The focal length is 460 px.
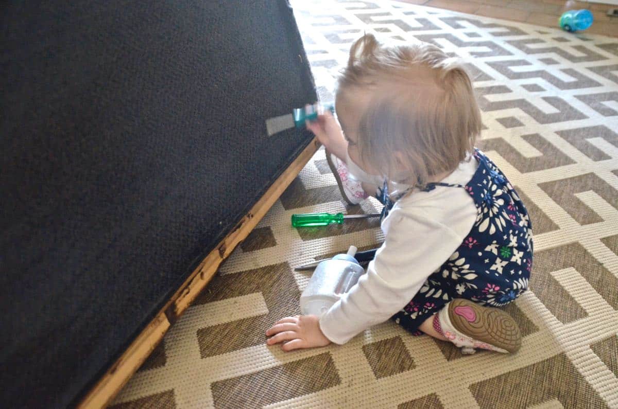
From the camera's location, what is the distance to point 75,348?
51 centimetres

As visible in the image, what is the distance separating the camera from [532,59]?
179 centimetres

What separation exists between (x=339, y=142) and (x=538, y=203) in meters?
0.51

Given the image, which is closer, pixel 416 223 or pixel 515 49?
pixel 416 223

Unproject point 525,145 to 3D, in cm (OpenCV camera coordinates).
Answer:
(58, -16, 124)

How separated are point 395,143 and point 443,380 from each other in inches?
14.6

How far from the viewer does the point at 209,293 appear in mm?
780

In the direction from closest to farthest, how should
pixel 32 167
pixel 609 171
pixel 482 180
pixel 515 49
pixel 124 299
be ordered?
pixel 32 167
pixel 124 299
pixel 482 180
pixel 609 171
pixel 515 49

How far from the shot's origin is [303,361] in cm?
69

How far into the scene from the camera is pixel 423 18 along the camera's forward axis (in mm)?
2127

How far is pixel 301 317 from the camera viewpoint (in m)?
0.73

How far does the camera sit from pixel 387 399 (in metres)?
0.66

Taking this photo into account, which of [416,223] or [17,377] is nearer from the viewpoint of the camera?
[17,377]

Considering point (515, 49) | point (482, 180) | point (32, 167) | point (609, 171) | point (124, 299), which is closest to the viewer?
point (32, 167)

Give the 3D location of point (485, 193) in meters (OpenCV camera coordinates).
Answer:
(0.26, -0.02, 0.66)

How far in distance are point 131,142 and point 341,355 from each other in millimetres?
433

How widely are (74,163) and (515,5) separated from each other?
8.38 feet

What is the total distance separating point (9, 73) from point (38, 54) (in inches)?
1.5

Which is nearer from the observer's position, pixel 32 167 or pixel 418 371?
pixel 32 167

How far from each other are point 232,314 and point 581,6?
2.62 meters

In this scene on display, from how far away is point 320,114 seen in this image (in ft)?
2.88

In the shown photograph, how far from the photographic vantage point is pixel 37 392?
49 cm

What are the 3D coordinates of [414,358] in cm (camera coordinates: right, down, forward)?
(17, 24, 72)
